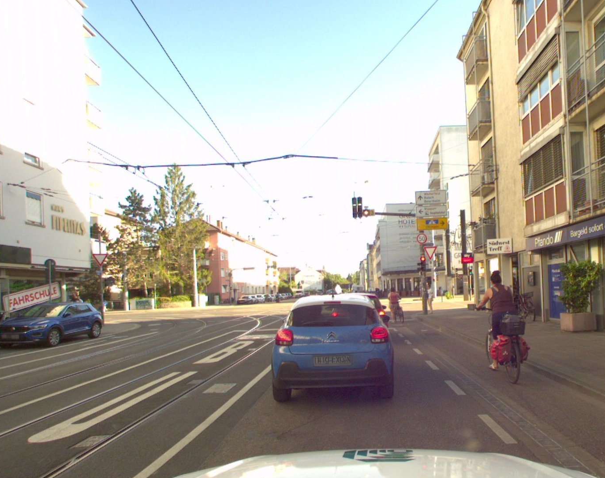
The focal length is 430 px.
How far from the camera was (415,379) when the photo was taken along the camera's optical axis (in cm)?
682

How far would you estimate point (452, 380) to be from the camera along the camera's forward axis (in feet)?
21.5

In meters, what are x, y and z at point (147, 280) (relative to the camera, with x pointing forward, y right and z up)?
(61.57, -20.17, -5.77)

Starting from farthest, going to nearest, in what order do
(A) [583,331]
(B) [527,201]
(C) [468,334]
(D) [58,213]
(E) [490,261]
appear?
(D) [58,213] > (E) [490,261] > (B) [527,201] > (C) [468,334] > (A) [583,331]

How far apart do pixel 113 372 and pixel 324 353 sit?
218 inches

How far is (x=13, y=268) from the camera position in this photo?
21260 millimetres

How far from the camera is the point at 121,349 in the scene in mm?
13562

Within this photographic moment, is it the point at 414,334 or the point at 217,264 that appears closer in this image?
the point at 414,334

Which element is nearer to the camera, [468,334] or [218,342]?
[468,334]

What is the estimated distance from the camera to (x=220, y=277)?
73.0 m

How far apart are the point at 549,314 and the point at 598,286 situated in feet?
10.9

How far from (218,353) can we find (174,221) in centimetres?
5266

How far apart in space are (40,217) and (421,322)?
1890 centimetres

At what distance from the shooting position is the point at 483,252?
716 inches

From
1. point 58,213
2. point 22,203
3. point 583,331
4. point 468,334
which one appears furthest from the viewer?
point 58,213

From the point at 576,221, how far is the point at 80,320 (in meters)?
18.0

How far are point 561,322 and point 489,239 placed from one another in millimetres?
7892

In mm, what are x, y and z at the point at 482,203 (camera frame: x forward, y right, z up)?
(20298, 8989, 1757)

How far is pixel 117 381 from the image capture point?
8.21 meters

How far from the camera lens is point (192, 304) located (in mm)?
62765

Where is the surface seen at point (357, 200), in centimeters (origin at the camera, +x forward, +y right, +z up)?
(2329, 316, 201)

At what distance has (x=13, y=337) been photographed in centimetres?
1594

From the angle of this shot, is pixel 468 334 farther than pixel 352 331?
Yes
